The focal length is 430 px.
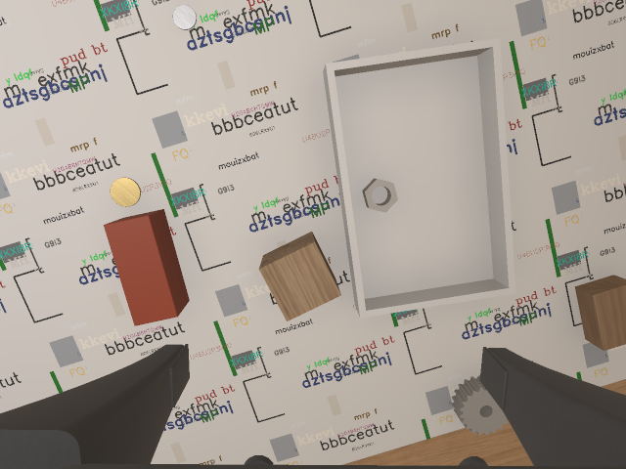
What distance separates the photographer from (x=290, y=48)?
0.352 m

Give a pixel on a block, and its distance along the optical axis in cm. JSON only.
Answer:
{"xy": [148, 267], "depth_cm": 33.8}

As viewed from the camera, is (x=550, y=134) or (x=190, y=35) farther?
(x=550, y=134)

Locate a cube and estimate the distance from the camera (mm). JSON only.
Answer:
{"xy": [298, 277], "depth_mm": 337}

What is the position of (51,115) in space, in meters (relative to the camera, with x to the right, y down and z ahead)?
(-0.216, -0.098, 0.353)

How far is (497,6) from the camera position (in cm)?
35.4

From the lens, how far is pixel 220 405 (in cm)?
40.7

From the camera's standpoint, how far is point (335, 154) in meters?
0.363

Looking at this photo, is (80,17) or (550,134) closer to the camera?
(80,17)

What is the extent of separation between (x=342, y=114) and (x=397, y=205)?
9.2 centimetres

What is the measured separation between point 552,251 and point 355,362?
0.209 m

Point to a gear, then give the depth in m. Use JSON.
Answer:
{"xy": [477, 407], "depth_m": 0.396}

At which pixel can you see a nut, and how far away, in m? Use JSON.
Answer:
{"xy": [387, 201], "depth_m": 0.365}

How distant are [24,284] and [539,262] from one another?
465 mm

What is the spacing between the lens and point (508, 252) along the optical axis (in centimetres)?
35.9

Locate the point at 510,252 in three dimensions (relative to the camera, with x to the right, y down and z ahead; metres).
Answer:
(0.166, 0.015, 0.359)

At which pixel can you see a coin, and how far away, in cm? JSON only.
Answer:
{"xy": [125, 191], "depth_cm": 36.5}

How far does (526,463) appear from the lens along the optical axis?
1365 millimetres

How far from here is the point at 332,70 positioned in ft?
1.072

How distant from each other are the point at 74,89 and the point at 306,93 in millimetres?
190

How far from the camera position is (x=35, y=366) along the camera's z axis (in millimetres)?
392

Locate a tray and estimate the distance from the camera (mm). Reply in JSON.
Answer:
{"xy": [432, 170], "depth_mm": 373}

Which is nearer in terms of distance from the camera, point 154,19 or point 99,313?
point 154,19
